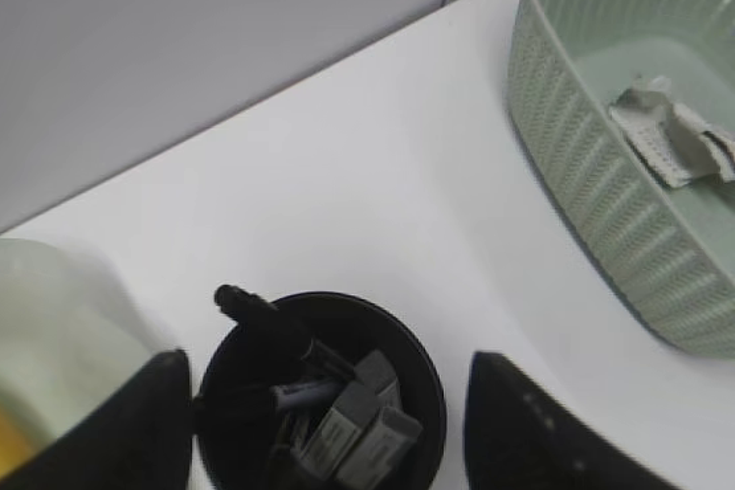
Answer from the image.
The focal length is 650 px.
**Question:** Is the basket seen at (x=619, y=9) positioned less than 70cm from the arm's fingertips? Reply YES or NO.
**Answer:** YES

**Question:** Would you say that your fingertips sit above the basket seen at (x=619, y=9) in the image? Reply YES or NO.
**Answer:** NO

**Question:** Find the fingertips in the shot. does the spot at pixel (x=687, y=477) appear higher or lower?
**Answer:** lower

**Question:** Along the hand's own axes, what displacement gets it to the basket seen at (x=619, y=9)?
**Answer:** right 17.0cm; up 5.5cm; forward 29.4cm

